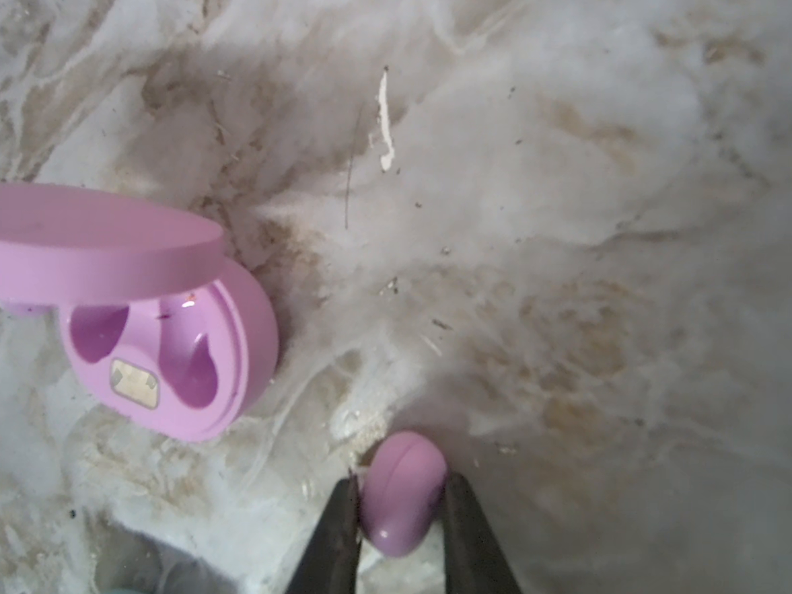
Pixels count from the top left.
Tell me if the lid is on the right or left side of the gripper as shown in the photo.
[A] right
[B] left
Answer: B
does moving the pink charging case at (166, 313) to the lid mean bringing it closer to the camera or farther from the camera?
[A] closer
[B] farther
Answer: A
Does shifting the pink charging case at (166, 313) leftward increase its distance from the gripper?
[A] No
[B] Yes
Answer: B
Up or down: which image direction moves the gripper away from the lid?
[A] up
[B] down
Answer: B
